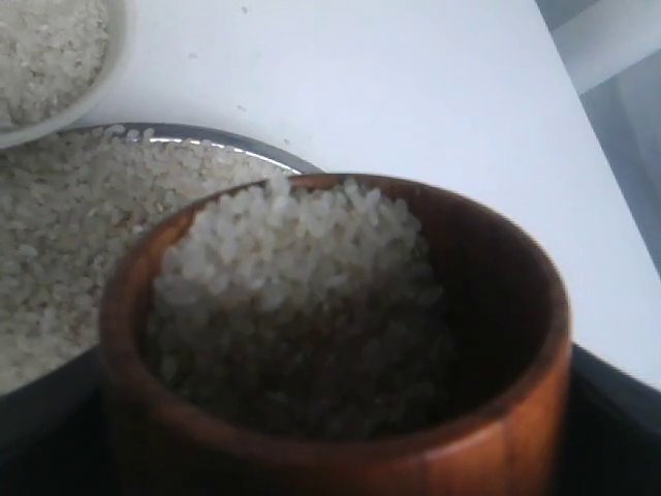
Depth of the steel plate near (x=258, y=149) from the viewer?
Answer:
21.7 cm
Could you estimate how far the surface at (x=32, y=251) is from the camera?
Answer:
15.1 cm
Checking: how far is the surface at (x=27, y=212) from my camera right now?
Answer:
15.3 cm
